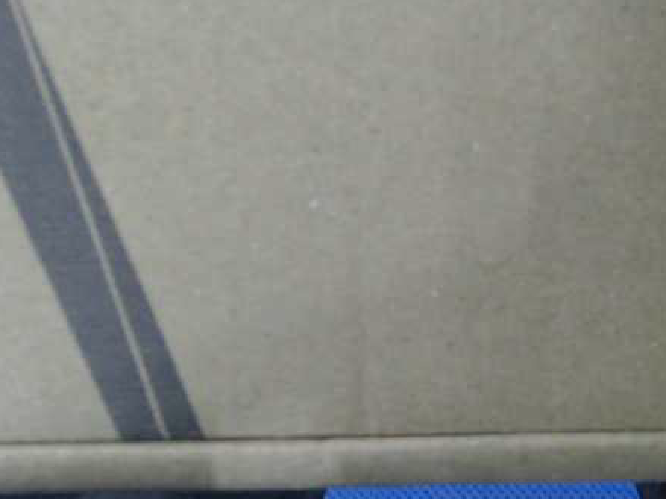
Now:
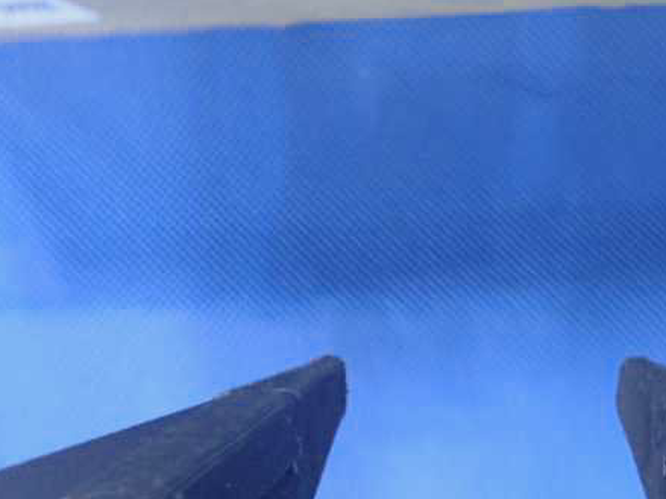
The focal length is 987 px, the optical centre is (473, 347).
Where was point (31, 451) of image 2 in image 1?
out of view
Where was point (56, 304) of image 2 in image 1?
out of view
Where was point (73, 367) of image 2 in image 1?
out of view
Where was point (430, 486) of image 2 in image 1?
out of view
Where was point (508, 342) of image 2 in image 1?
out of view
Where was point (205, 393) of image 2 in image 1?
out of view
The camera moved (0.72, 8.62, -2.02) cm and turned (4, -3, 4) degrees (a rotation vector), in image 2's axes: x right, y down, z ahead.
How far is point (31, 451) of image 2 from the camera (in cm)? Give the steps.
Same point in image 1: out of view, so can't triangulate
Estimated depth ≈ 21.8 cm
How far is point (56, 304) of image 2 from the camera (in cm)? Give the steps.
Same point in image 1: out of view, so can't triangulate
Estimated depth ≈ 21.3 cm
